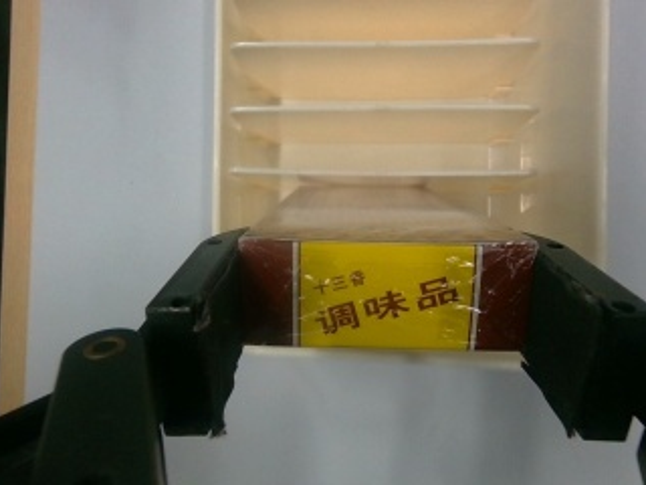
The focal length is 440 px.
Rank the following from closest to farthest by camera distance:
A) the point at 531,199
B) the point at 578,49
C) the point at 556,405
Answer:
1. the point at 556,405
2. the point at 578,49
3. the point at 531,199

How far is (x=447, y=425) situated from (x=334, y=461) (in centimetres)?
6.6

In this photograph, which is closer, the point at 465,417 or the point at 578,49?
the point at 578,49

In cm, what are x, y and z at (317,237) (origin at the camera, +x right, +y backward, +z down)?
(-0.1, -8.5, -0.1)

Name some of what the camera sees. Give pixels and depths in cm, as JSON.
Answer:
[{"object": "rack", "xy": [382, 122], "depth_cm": 18.9}, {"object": "box", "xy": [388, 296], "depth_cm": 8.5}]

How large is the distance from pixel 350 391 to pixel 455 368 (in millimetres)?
58

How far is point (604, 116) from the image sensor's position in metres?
0.140

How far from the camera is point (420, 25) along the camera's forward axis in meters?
0.180

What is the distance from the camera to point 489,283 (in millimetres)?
84

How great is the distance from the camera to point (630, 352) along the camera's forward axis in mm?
67

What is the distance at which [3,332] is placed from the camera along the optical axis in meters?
0.277

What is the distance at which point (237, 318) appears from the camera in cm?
8.6

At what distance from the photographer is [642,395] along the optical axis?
6.9 cm

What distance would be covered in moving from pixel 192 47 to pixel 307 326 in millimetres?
212

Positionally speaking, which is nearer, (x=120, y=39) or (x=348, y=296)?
(x=348, y=296)

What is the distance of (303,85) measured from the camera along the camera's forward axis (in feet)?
0.687

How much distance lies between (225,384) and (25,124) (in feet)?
0.841

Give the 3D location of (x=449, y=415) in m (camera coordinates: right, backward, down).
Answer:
(0.069, -0.236, 0.094)
